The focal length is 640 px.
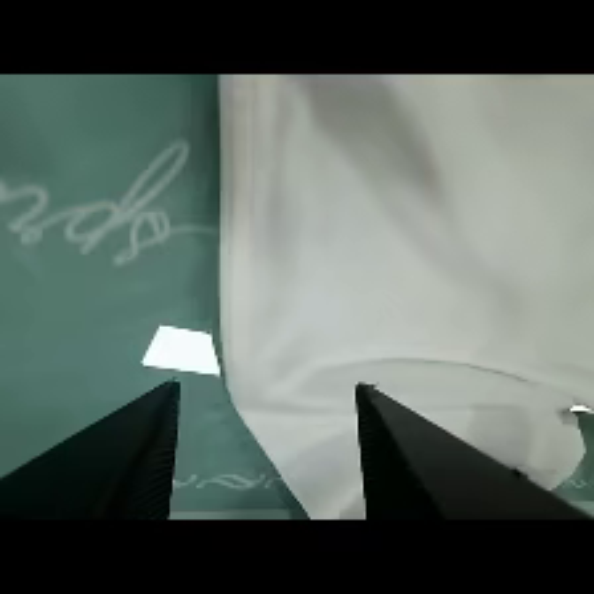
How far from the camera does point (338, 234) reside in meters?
0.231

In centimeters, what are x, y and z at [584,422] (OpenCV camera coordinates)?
(18.9, 7.1, 39.2)

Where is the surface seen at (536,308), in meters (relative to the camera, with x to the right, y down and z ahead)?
(0.125, 0.001, 0.306)

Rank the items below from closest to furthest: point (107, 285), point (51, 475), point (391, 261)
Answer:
1. point (51, 475)
2. point (107, 285)
3. point (391, 261)

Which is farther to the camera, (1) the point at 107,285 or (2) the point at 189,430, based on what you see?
(2) the point at 189,430

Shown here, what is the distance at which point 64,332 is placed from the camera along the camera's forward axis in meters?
0.202

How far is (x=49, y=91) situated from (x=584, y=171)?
216 millimetres

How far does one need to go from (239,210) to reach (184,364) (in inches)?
2.42

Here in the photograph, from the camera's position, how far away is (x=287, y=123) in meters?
0.197

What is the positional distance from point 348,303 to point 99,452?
179 millimetres

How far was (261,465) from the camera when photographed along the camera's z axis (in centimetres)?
28.2

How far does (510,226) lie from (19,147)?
0.194m

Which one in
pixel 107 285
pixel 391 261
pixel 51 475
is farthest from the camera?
pixel 391 261

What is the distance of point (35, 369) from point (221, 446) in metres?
0.088

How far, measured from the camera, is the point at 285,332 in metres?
0.245

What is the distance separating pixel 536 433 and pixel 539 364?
6.1 centimetres

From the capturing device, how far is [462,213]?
0.252 m

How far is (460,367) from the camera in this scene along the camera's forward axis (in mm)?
304

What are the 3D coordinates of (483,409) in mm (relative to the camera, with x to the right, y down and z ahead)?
(108, 54, 333)

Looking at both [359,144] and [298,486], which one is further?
[298,486]

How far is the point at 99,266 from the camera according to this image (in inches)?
7.64

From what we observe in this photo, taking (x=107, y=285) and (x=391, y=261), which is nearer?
(x=107, y=285)

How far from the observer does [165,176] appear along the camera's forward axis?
0.187 m
